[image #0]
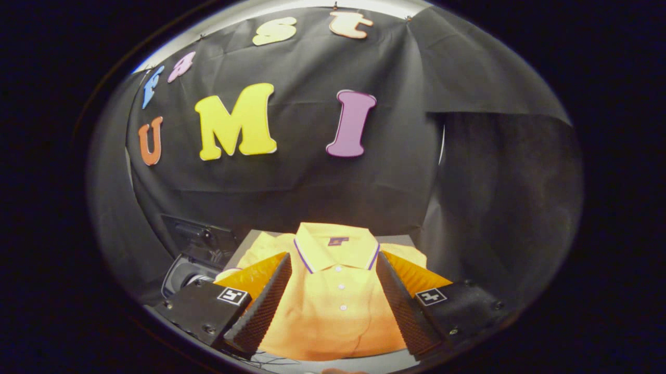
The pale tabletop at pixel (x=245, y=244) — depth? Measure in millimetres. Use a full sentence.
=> The scene depth at the pale tabletop at pixel (x=245, y=244) is 298 mm.
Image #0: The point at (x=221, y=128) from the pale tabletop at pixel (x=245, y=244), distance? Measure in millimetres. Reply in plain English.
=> Straight-line distance, the point at (x=221, y=128) to the pale tabletop at pixel (x=245, y=244): 517 mm.
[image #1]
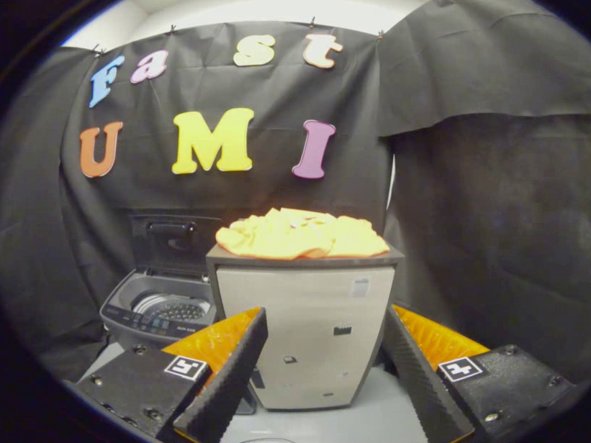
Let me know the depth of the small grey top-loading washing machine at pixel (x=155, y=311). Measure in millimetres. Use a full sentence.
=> The distance from the camera to the small grey top-loading washing machine at pixel (x=155, y=311) is 542 mm.
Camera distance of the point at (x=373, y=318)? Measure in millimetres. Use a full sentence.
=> The z-distance from the camera to the point at (x=373, y=318) is 452 mm.
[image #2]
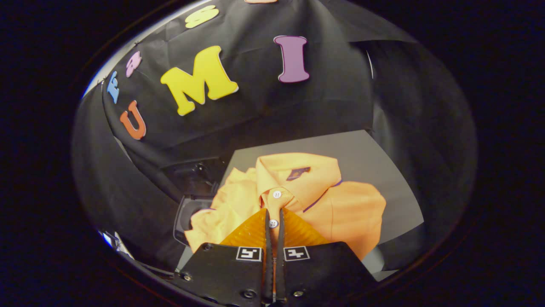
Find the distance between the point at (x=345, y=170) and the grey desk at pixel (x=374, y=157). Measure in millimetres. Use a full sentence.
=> The point at (x=345, y=170) and the grey desk at pixel (x=374, y=157) are 75 mm apart.
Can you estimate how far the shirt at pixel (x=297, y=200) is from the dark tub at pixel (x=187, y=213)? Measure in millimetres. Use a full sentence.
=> The straight-line distance between the dark tub at pixel (x=187, y=213) and the shirt at pixel (x=297, y=200) is 621 mm.
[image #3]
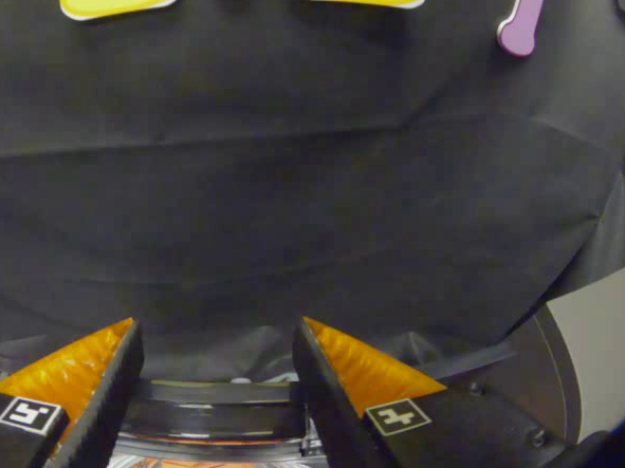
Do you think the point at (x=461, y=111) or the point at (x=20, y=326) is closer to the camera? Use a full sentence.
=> Comparing how far the point at (x=461, y=111) and the point at (x=20, y=326) are from the camera, the nearer is the point at (x=461, y=111).
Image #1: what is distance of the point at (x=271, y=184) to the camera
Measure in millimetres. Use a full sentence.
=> By my estimate, the point at (x=271, y=184) is 985 mm from the camera.
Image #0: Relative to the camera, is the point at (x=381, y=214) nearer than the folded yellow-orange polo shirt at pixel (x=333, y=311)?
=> No
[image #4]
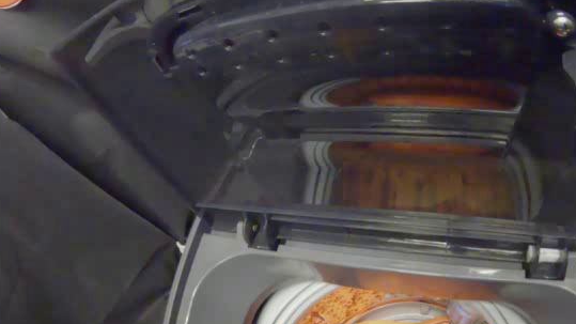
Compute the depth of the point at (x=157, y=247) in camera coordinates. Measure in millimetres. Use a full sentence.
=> Seen from the camera, the point at (x=157, y=247) lies at a depth of 1025 mm.
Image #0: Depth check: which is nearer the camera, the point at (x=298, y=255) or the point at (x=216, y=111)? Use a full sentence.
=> Checking the point at (x=298, y=255) against the point at (x=216, y=111), the one with less depth is the point at (x=298, y=255).
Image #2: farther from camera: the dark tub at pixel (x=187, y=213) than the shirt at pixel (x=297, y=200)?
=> Yes
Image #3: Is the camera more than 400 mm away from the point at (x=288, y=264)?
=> Yes
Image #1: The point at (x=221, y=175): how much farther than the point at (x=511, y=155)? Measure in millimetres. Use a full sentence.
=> The additional distance from the camera to the point at (x=221, y=175), beyond the point at (x=511, y=155), is 587 mm.
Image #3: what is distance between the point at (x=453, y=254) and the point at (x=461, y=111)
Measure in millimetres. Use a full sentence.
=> From the point at (x=453, y=254) to the point at (x=461, y=111) it is 384 mm.
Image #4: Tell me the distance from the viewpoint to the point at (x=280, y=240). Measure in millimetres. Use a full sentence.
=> The point at (x=280, y=240) is at a depth of 253 mm.
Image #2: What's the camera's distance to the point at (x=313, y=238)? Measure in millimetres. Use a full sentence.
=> The point at (x=313, y=238) has a depth from the camera of 81 mm.
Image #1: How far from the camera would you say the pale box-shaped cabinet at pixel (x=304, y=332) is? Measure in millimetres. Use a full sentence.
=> The z-distance from the camera to the pale box-shaped cabinet at pixel (x=304, y=332) is 447 mm.
